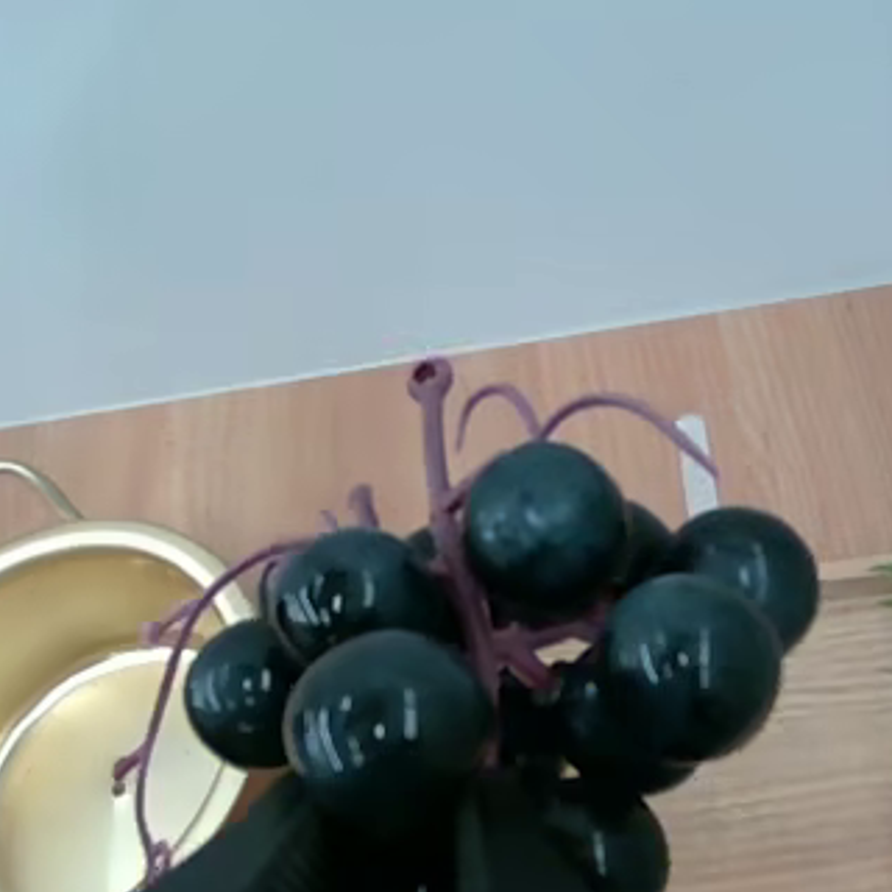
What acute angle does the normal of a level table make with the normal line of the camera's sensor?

About 40°.

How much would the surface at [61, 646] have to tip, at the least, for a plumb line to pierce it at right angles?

About 78°.

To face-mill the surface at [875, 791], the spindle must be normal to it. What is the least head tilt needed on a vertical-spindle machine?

About 0°.

